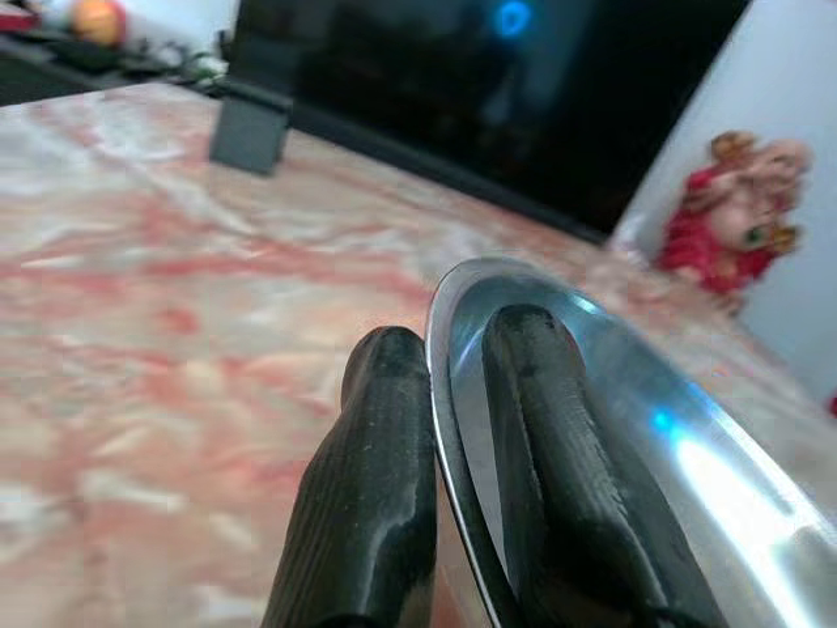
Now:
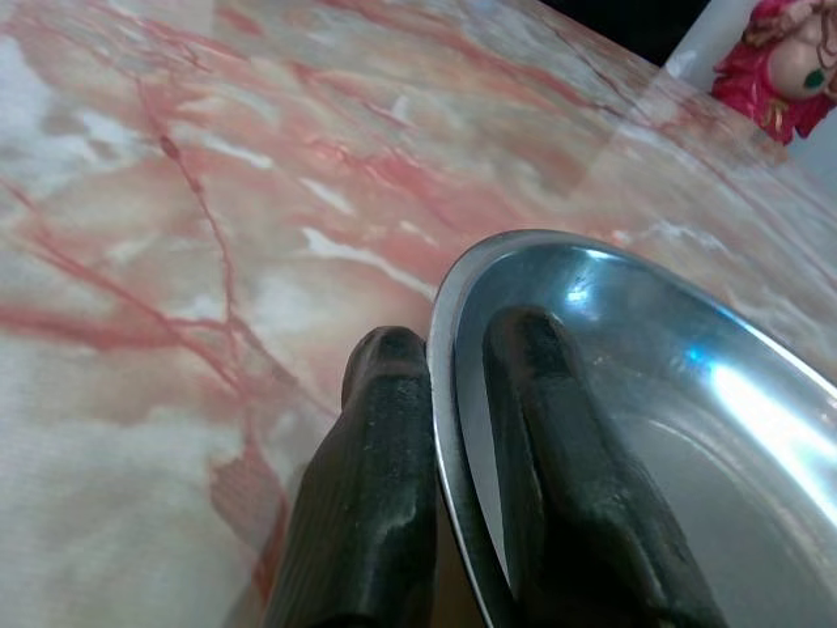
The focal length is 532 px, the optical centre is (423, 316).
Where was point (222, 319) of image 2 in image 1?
out of view
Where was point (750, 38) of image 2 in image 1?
[688, 206]
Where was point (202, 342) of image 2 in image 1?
out of view
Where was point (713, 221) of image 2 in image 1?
hidden
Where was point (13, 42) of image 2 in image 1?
out of view
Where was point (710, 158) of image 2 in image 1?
hidden
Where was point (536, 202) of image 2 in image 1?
hidden
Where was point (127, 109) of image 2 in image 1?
[48, 465]
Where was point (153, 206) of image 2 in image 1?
[47, 594]
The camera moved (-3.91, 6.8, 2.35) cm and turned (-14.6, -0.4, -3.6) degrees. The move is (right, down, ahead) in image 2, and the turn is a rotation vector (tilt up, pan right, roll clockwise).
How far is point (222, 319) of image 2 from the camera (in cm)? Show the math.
Match in image 1: out of view, so can't triangulate
Estimated depth ≈ 14.1 cm
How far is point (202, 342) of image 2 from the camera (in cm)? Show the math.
Match in image 1: out of view, so can't triangulate
Estimated depth ≈ 13.4 cm
